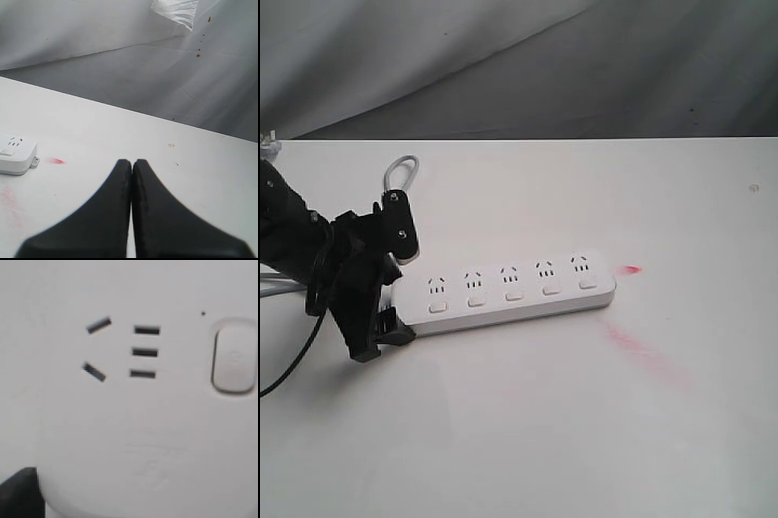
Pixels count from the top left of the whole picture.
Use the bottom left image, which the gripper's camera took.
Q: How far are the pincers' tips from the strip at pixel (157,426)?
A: Estimated at 3.2cm.
